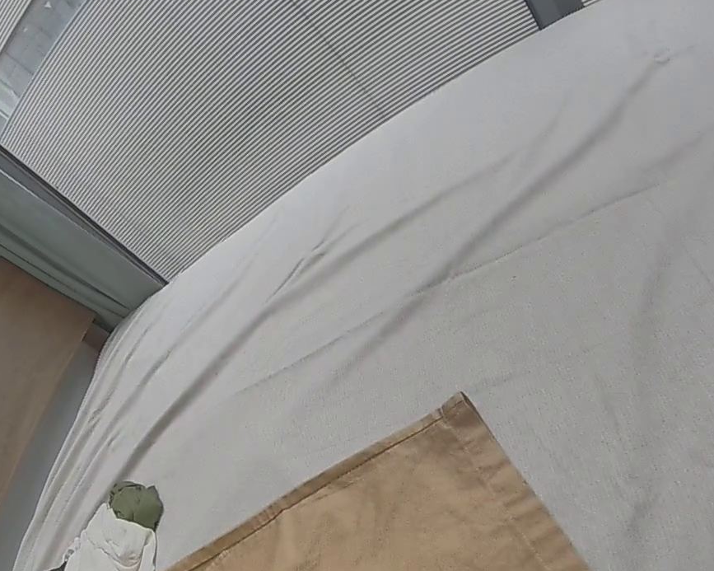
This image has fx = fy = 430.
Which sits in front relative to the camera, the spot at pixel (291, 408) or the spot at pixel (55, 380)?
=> spot at pixel (291, 408)
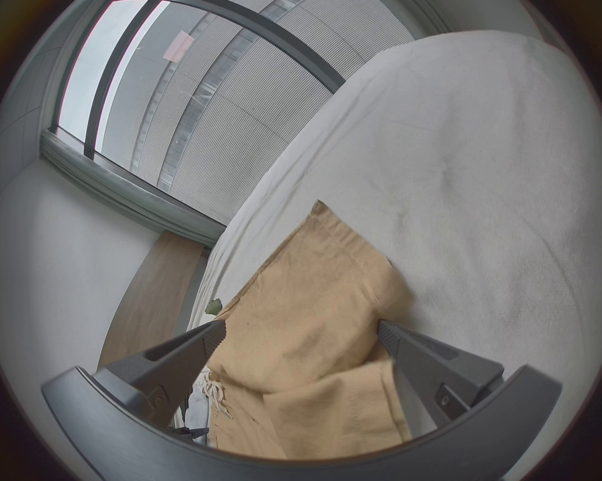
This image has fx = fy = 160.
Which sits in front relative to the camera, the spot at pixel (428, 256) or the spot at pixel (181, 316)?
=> spot at pixel (428, 256)
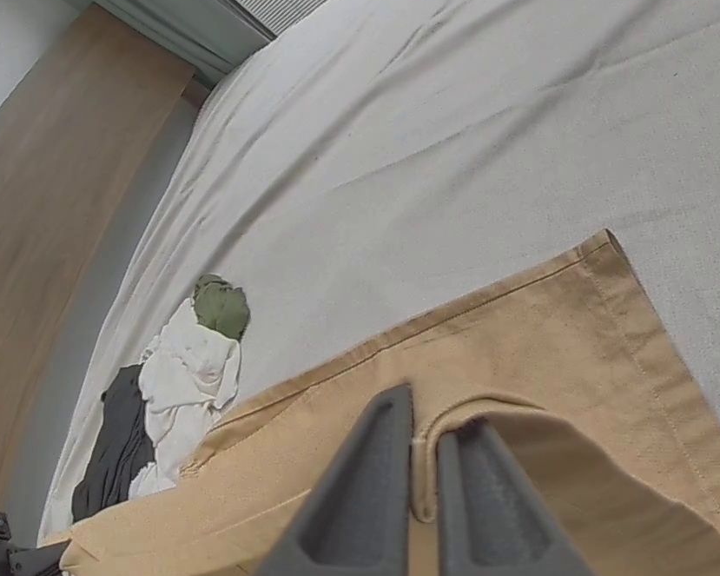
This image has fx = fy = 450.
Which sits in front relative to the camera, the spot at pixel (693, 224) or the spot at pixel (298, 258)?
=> spot at pixel (693, 224)
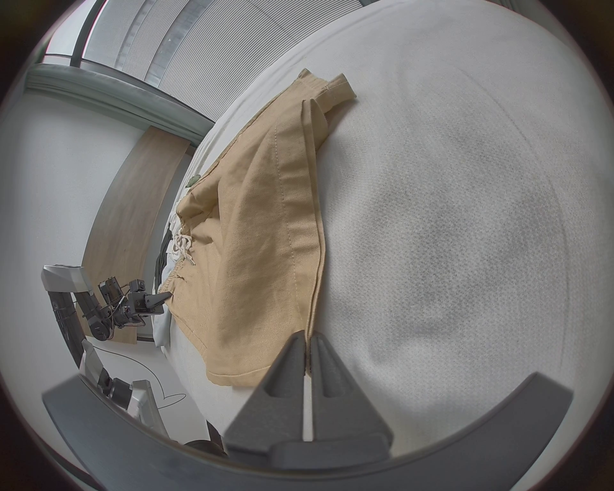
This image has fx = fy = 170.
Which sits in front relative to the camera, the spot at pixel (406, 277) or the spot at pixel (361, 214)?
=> spot at pixel (406, 277)
